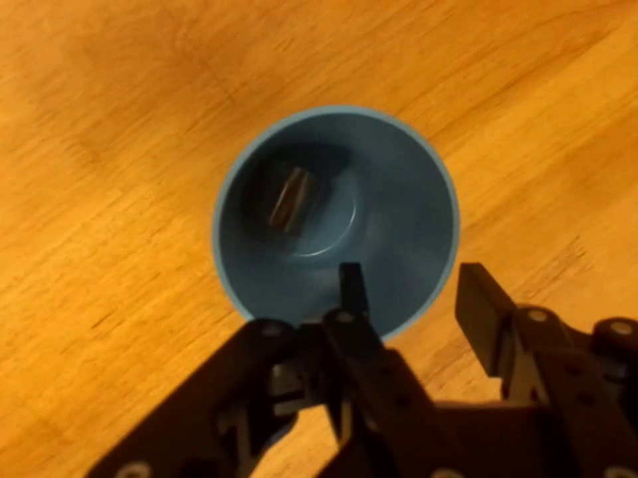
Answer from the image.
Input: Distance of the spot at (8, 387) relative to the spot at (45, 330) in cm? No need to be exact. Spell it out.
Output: Three centimetres.
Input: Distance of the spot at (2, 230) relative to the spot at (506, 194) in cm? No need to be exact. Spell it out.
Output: Twenty-three centimetres.
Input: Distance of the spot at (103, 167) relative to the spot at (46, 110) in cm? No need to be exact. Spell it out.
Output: Three centimetres.
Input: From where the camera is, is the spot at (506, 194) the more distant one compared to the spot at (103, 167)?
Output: Yes.
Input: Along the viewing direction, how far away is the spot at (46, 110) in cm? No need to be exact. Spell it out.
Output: Twenty-one centimetres.
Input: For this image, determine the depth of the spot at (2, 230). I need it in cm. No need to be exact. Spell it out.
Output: Twenty-one centimetres.
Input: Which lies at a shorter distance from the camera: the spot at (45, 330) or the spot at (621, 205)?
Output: The spot at (45, 330).
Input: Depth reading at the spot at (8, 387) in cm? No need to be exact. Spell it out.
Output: Twenty-two centimetres.
